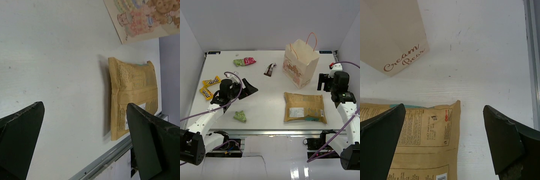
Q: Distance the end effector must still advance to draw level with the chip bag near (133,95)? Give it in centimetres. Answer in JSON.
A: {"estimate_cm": 15.4}
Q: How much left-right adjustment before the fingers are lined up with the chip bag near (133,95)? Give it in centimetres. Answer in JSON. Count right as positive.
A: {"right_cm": 11.6}
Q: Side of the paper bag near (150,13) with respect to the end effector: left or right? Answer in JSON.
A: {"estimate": "right"}
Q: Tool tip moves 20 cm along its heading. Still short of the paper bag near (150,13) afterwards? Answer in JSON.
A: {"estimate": true}
